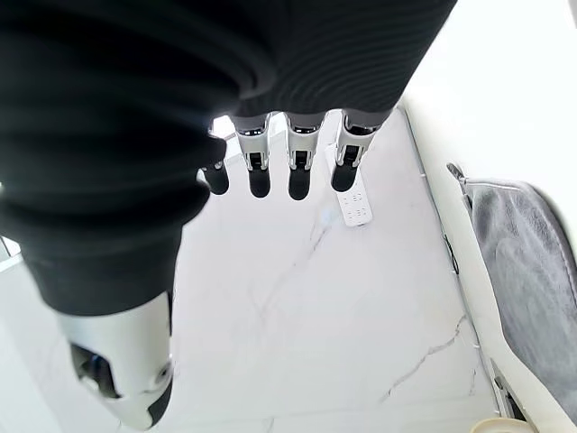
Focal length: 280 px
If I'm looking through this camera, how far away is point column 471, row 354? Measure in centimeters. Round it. 76 cm
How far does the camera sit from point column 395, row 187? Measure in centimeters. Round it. 74 cm
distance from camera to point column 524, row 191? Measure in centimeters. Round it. 29 cm
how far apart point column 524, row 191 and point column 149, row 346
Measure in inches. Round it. 15 in
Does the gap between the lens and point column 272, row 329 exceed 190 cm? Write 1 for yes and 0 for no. 0
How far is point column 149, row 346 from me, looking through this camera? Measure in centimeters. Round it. 8 cm
